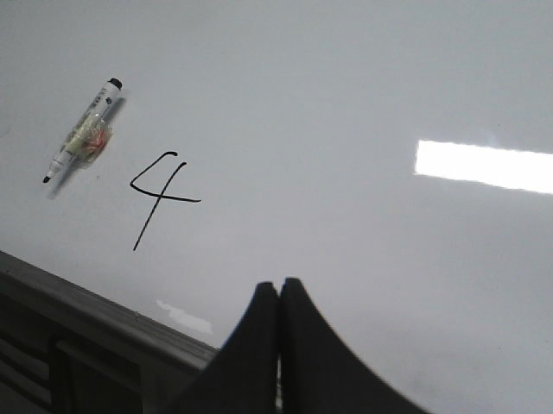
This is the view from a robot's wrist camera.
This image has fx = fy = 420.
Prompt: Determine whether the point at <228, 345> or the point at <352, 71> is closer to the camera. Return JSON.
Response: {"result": "point at <228, 345>"}

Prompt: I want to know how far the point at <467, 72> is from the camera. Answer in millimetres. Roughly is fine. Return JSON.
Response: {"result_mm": 340}

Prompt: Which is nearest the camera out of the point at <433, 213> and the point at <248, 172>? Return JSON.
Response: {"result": "point at <433, 213>"}

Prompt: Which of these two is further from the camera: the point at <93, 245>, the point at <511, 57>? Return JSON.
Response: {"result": "point at <93, 245>"}

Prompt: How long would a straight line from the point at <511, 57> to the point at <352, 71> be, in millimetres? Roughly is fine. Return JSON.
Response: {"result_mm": 126}

